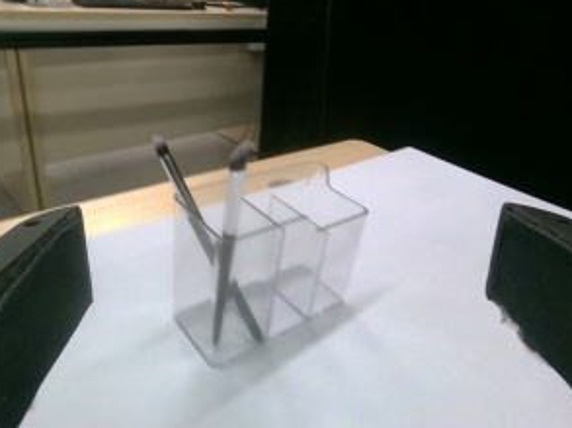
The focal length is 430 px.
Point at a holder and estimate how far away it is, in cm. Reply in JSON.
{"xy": [293, 245], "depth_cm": 26.2}
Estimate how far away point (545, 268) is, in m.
0.077
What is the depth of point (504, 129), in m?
1.040
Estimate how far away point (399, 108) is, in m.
1.295
